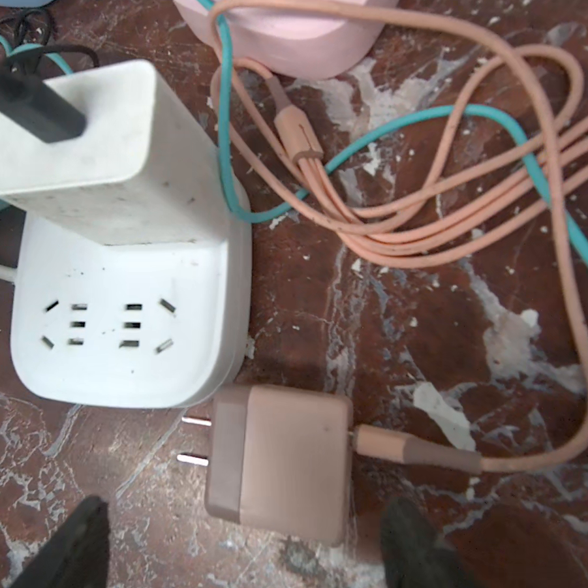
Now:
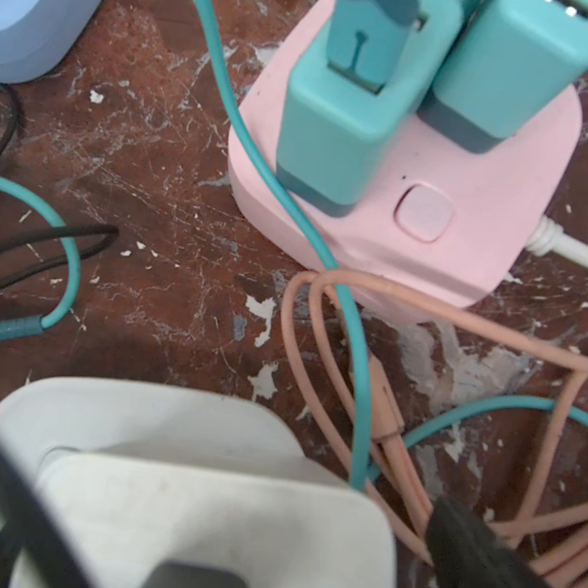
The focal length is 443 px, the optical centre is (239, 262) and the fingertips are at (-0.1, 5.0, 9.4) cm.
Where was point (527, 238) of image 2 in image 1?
out of view
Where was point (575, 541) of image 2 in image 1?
[473, 204]
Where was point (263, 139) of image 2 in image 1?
out of view
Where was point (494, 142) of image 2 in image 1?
out of view
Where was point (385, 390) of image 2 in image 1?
[302, 127]
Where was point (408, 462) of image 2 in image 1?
[322, 174]
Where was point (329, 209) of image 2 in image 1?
out of view
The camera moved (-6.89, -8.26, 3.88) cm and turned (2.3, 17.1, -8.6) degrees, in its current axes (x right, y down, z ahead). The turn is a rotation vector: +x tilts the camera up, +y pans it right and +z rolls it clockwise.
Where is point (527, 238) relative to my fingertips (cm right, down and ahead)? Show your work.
In image 1: out of view, so can't triangulate
Depth by eye ~ 13.4 cm
Right of the camera = (x - centre x) * depth / focal length = (527 - 239) * 13.4 / 443 = 8.7 cm
Down from the camera = (y - centre y) * depth / focal length = (238 - 262) * 13.4 / 443 = -0.7 cm
Offset = (right, down, depth) - fingertips = (8.7, -0.7, 13.4) - (-0.1, 5.0, 9.4) = (8.8, -5.7, 4.0) cm
Would the fingertips close on that exact spot? no
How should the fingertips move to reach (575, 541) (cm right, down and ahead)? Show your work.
In image 1: (473, 204)
Lens distortion: small
With the camera's turn undone = (473, 204) rotated by (-2.3, -17.1, 8.6) degrees = (327, 250)
Disparity in y = 250 - 541 = -291 px
Pixels from centre = 250 - 262 = -12 px
Depth = (focal length * move down - pixels from centre * move ahead) / disparity = (443 * (-8.26) - (-12) * 3.88) / (-291) = (-3659.18 - (-46.56)) / (-291) = -3612.62 / (-291) = 12.4 cm
Right of the camera ~ 9.5 cm
Down from the camera ~ 7.3 cm
Offset = (right, down, depth) - fingertips = (9.5, 7.3, 12.4) - (-0.1, 5.0, 9.4) = (9.6, 2.3, 3.0) cm
Would the fingertips close on that exact spot? no
